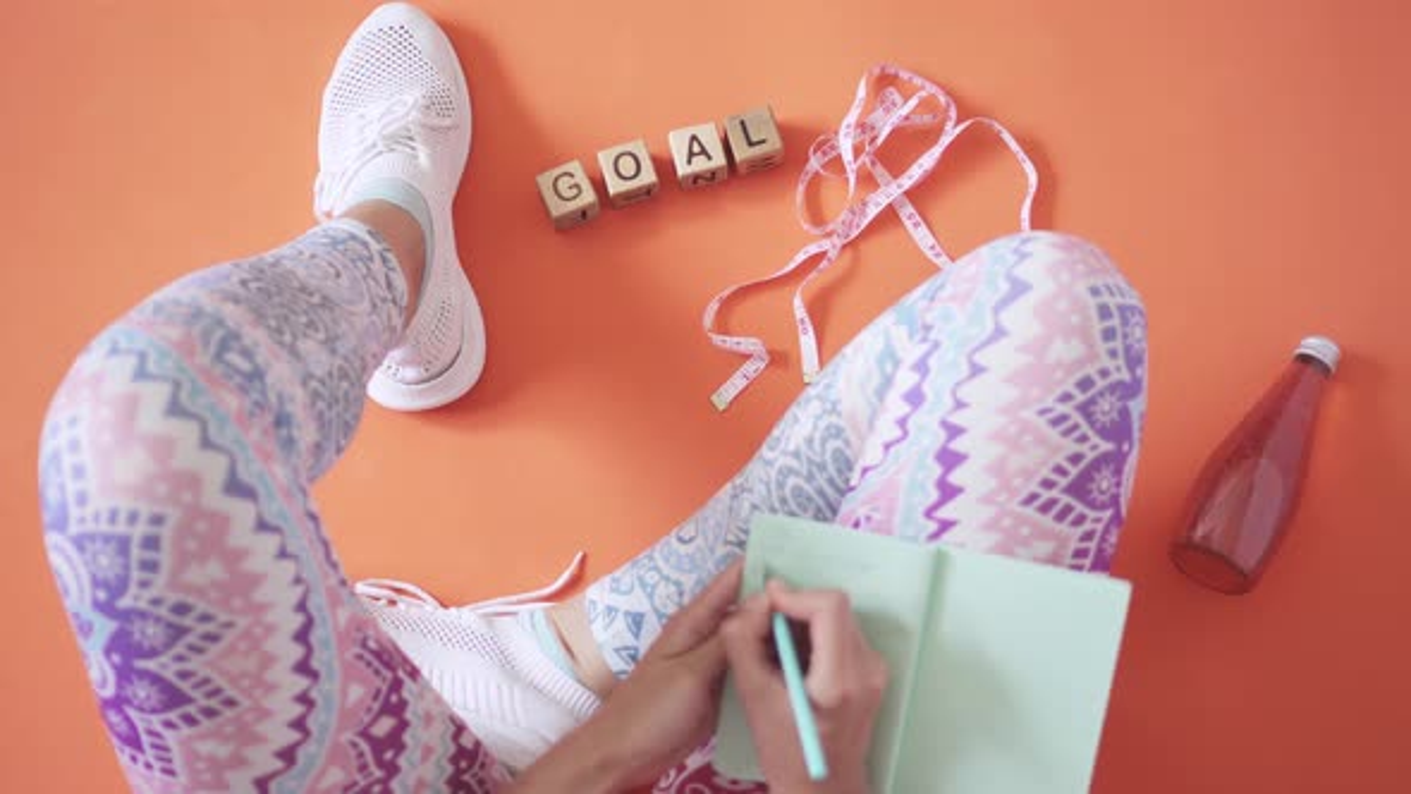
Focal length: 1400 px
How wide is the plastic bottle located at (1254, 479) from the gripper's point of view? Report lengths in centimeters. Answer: 6.0 centimeters
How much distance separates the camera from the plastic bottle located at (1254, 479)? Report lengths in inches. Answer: 35.3 inches or so.
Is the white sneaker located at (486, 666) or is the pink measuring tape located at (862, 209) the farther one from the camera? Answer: The pink measuring tape is further.
